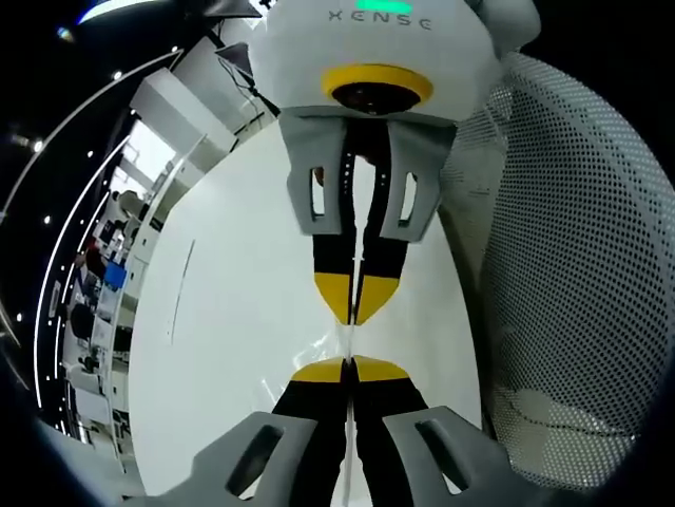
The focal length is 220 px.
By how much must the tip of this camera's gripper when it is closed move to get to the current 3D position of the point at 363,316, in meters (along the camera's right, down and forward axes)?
(0.016, -0.008, 0.027)

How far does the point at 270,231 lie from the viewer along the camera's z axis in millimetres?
357

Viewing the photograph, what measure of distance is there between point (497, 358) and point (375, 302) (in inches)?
5.08

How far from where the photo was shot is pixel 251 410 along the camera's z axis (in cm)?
21.9

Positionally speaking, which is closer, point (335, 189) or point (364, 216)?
point (335, 189)

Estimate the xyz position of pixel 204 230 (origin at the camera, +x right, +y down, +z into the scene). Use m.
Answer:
(-0.383, -0.067, 0.526)

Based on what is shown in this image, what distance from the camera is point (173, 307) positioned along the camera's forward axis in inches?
17.41

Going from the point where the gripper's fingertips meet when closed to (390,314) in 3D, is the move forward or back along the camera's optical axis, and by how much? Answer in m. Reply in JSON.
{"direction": "forward", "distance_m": 0.081}

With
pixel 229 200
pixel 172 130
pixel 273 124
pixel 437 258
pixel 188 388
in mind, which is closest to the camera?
pixel 437 258

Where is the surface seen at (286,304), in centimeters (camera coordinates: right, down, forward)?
(-7.2, 6.2, 27.0)

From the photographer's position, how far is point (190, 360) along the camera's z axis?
32.0 centimetres

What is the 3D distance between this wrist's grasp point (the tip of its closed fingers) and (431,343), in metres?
0.098

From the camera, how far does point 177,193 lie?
2343mm

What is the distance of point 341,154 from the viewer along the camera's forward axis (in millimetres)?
98

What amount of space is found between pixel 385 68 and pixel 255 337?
30.6cm

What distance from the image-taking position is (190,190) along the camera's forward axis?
35.72 inches

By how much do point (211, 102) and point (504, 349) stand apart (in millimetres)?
5434

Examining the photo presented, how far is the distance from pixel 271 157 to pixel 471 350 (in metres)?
0.568

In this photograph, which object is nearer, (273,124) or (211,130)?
(273,124)

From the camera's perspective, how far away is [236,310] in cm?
31.2

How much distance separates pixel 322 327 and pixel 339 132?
7.73 inches

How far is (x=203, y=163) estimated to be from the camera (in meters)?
3.245

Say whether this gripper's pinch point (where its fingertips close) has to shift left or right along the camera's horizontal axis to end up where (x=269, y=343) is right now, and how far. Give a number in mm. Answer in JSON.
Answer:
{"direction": "left", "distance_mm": 91}

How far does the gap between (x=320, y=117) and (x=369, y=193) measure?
21.0 centimetres

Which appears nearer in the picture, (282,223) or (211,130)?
(282,223)

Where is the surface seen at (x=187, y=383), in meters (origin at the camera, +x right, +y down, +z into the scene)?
(-0.302, 0.248, 0.299)

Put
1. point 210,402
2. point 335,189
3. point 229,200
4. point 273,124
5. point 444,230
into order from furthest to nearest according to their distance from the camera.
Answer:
point 273,124 → point 229,200 → point 210,402 → point 444,230 → point 335,189
